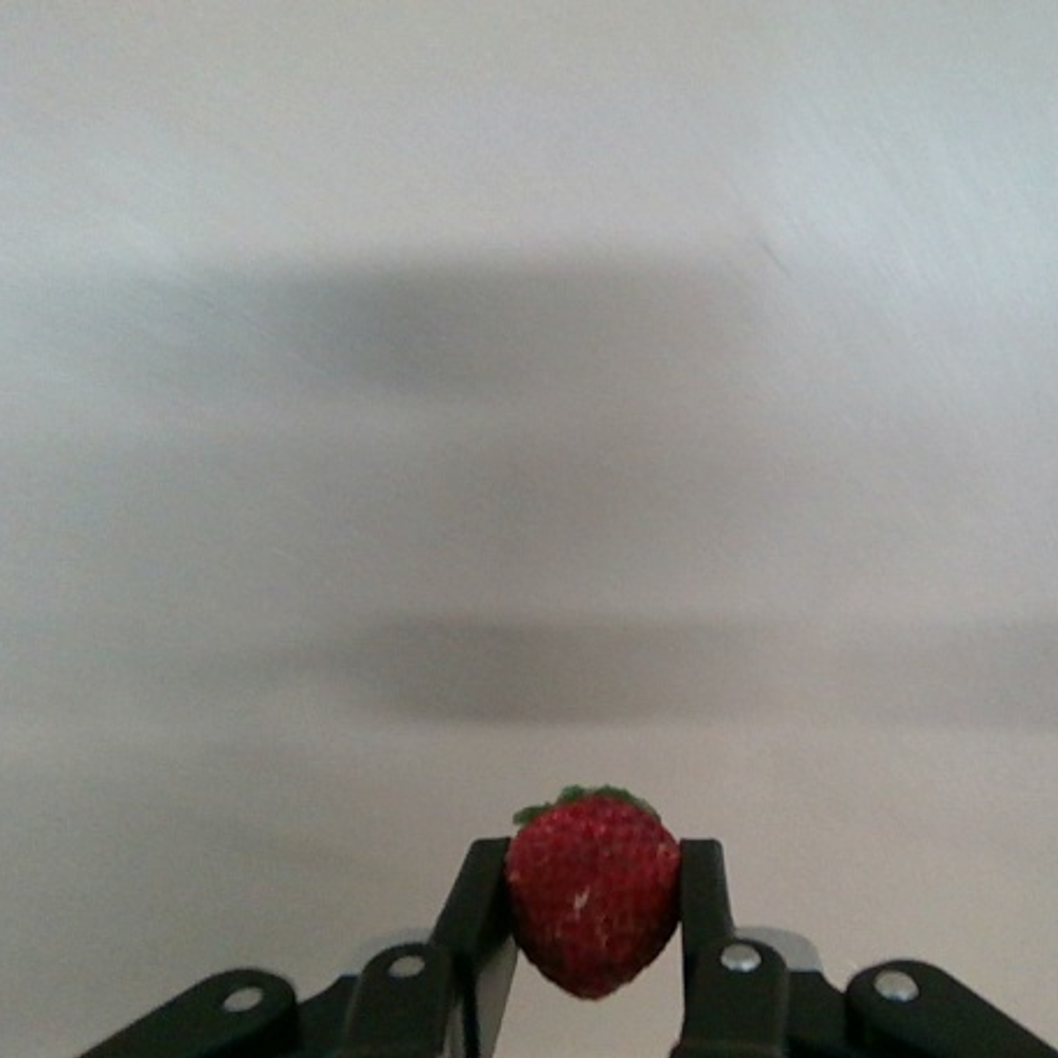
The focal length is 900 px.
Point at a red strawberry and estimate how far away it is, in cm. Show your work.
Location: (592, 889)
Endpoints: (592, 790), (592, 998)
Size in pixels = 998 - 790 = 208 px
Real size ≈ 3.3 cm
Distance = focal length × real size / size in pixels = 900 × 3.3 / 208 = 14.3 cm
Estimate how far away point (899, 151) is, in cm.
21.1
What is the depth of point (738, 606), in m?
0.248
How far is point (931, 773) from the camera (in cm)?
25.9
